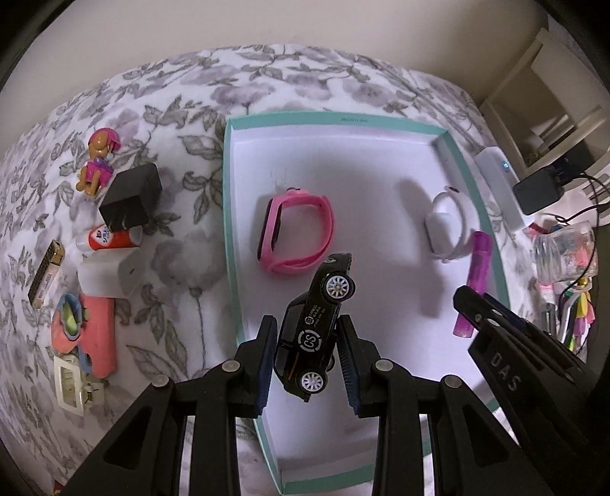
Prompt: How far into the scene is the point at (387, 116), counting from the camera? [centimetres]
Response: 18.1 centimetres

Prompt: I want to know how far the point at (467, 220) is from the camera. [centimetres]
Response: 14.3 centimetres

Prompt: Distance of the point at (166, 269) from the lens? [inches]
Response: 6.2 inches

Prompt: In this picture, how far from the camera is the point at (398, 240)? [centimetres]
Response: 18.0 centimetres

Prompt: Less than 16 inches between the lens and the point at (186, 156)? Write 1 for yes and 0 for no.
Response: 1

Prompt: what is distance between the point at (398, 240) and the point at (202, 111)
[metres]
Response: 0.231 metres

